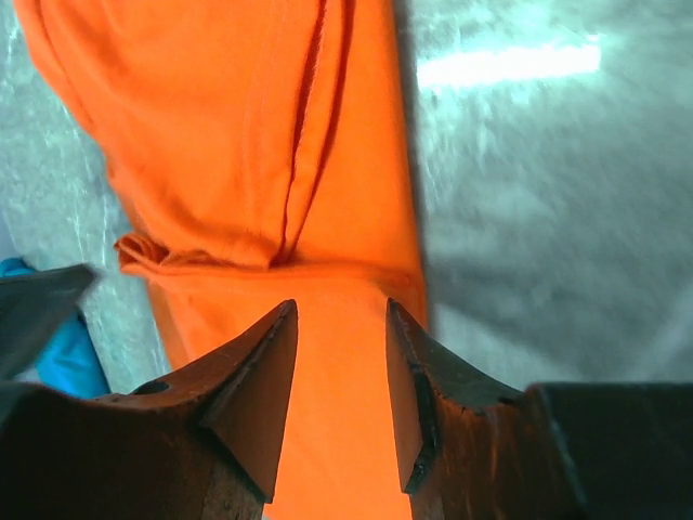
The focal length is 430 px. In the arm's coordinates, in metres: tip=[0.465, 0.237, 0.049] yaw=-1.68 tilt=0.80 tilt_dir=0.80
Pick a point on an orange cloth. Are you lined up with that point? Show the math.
Orange cloth: pixel (244, 118)
Going straight down, the gripper lands at: (366, 294)
Gap right in the image ≈ -0.050 m
Gap up in the image ≈ 0.061 m
Image right, in the arm's axes = (cos(yaw), sin(yaw)) = (cos(-1.68), sin(-1.68)) = (-0.109, -0.994)
Image up, in the arm's axes = (-sin(yaw), cos(yaw)) = (0.994, -0.109)
Move = gap right × image right + gap up × image up = -0.050 × (-0.109, -0.994) + 0.061 × (0.994, -0.109) = (0.066, 0.043) m
New position = tip + move = (0.465, 0.237) + (0.066, 0.043) = (0.531, 0.280) m
Distance to move = √(0.066² + 0.043²) = 0.079 m
Lined up (within 0.02 m)? 0.079 ≥ 0.02, so no
